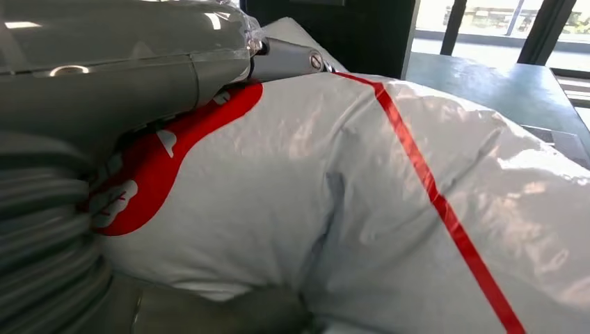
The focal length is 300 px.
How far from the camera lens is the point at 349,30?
20.4cm
